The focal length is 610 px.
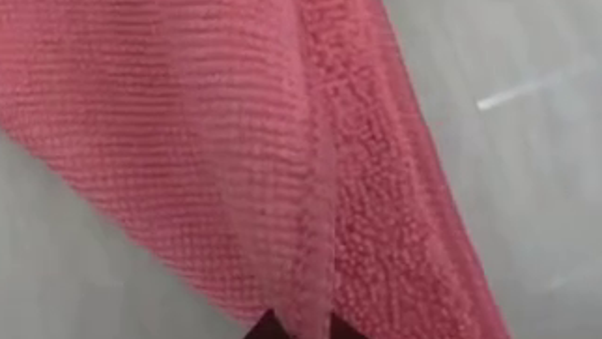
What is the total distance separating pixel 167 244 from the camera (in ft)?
0.377

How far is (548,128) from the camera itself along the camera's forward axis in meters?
0.129

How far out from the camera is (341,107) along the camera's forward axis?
0.113 metres

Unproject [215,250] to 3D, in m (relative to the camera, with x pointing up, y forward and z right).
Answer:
(-0.015, 0.112, -0.016)

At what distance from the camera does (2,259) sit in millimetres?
128

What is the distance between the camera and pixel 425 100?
130 millimetres

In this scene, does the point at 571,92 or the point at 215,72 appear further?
the point at 571,92

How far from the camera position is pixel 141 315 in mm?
126

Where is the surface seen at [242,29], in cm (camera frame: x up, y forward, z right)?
(2.4, 10.5, -1.0)

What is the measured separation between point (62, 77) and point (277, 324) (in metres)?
0.066

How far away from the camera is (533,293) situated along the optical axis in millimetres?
126

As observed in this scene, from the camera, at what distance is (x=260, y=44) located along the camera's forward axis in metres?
0.105

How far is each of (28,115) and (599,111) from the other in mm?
116

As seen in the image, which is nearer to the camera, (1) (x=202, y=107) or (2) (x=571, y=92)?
(1) (x=202, y=107)

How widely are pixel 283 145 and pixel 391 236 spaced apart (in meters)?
0.028

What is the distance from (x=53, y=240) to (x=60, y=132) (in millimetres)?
26

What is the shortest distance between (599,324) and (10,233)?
12.7 cm

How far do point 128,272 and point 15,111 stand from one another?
41 mm

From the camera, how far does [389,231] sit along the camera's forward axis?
0.112m

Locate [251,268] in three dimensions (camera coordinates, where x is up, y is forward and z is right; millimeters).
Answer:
(-18, 108, -9)
